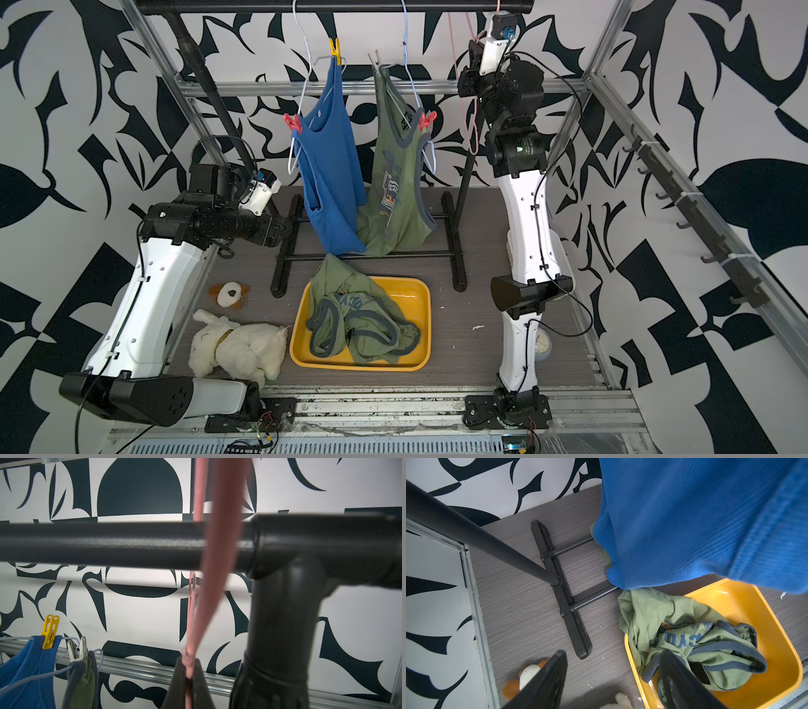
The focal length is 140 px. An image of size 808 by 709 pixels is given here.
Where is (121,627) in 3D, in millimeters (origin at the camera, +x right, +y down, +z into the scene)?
(-209, 115, 408)

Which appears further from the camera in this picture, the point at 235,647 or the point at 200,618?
the point at 235,647

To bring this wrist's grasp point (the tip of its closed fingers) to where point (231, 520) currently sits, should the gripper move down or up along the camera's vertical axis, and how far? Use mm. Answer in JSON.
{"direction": "up", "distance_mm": 73}

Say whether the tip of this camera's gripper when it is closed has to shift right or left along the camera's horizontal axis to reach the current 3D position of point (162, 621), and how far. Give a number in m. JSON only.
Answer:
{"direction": "left", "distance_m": 0.084}

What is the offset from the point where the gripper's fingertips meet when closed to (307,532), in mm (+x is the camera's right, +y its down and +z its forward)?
(39, -68, -46)

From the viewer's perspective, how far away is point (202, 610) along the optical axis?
0.07 metres

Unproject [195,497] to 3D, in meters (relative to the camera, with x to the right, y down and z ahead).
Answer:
(0.003, -0.181, 0.312)

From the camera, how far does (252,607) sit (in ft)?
0.21

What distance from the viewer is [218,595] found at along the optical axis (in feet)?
0.22

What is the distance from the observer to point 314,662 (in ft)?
1.02

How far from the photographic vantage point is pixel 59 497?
0.38 m

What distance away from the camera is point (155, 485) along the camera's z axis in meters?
0.33

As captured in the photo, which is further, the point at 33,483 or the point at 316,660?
the point at 33,483

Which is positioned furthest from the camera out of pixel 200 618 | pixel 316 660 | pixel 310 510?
pixel 316 660

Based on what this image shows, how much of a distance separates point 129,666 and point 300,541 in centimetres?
48.4

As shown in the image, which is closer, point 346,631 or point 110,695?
point 346,631

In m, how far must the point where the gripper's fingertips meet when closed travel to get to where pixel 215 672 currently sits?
0.33

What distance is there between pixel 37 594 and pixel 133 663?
0.38 metres

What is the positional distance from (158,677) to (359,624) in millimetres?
469

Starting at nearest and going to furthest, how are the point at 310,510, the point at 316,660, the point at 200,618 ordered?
the point at 200,618, the point at 310,510, the point at 316,660

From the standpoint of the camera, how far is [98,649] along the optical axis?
42.9 centimetres

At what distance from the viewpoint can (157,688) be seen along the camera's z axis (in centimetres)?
41.3

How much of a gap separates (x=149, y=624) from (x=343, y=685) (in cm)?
46.7

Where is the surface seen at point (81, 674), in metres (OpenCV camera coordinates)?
(-0.163, 0.122, 0.206)

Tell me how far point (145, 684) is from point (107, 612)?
0.758 feet

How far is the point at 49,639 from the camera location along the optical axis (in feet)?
0.85

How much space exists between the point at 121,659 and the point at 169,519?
396 millimetres
